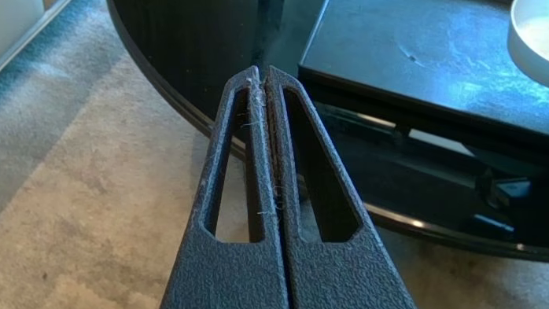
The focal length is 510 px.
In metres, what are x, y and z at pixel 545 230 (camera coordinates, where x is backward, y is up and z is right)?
(-0.451, -0.062, 0.220)

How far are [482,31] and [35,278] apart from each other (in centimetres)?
74.1

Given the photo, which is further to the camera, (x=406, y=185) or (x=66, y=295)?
(x=66, y=295)

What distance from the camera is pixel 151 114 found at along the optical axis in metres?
1.05

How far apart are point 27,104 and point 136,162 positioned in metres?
0.29

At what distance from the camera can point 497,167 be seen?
49.0cm

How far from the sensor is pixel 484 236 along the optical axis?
43.9 centimetres

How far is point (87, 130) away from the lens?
3.299 feet

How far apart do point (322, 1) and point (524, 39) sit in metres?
0.23

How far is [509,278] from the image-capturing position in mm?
916

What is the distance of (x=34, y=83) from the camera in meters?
1.07

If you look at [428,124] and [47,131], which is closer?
[428,124]

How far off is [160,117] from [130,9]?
493mm

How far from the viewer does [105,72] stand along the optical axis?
1105 mm

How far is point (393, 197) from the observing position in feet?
1.49

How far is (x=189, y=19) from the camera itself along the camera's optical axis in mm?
572

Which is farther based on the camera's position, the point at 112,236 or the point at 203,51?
the point at 112,236

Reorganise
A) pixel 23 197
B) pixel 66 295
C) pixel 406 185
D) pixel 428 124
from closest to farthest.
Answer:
pixel 406 185, pixel 428 124, pixel 66 295, pixel 23 197

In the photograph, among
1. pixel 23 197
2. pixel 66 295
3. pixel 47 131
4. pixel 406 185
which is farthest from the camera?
pixel 47 131

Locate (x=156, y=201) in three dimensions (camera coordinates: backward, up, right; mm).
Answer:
(-927, -87, -217)

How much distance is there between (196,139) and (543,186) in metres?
0.67

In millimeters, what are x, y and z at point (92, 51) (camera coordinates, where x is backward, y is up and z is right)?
(-1142, 238, -424)

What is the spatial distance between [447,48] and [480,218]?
0.22 m
